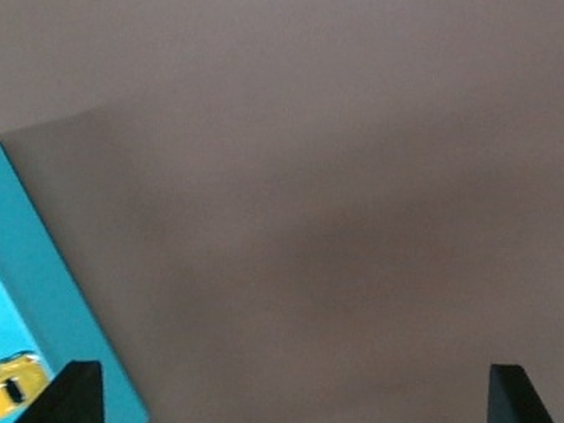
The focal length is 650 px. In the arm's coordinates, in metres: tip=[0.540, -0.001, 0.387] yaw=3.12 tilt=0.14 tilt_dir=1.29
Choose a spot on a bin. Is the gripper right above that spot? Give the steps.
Bin: at (49, 275)
Where the gripper would land: (344, 99)
Error right in the picture ≈ -0.247 m
Error up in the picture ≈ -0.137 m
Picture right, in the arm's axes = (cos(yaw), sin(yaw)) = (cos(3.12), sin(3.12)) = (-1.000, 0.022)
Picture up, in the arm's axes = (-sin(yaw), cos(yaw)) = (-0.022, -1.000)
Move = error right × picture right + error up × picture up = -0.247 × (-1.000, 0.022) + (-0.137) × (-0.022, -1.000) = (0.250, 0.132) m
New position = tip + move = (0.540, -0.001) + (0.250, 0.132) = (0.790, 0.131) m
Length of the move = √(0.250² + 0.132²) = 0.283 m
Lined up (within 0.02 m)? 0.283 ≥ 0.02, so no
